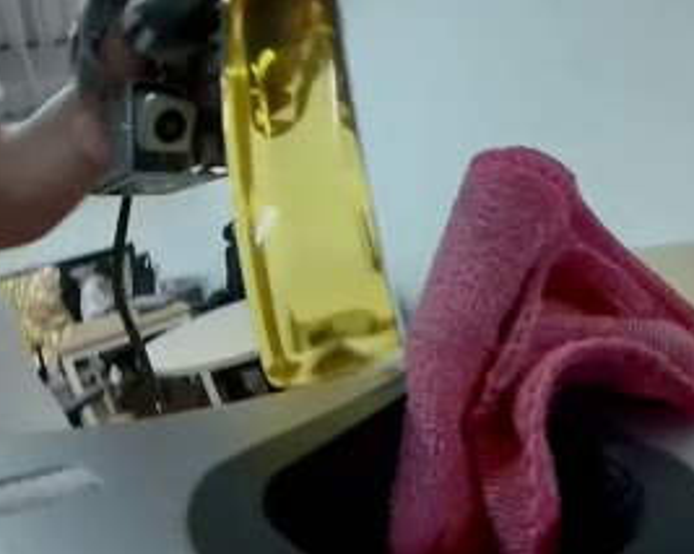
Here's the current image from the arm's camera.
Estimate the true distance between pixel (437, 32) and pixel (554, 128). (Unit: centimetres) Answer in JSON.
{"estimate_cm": 55.5}

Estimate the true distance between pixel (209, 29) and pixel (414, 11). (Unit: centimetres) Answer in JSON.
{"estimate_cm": 131.5}

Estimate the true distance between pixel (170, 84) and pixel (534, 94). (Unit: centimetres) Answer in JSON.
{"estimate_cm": 103.1}

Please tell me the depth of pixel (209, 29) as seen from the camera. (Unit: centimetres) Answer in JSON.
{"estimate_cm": 18.6}

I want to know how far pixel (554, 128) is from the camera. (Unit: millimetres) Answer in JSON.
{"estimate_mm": 915}

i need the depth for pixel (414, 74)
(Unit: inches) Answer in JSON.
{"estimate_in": 50.7}

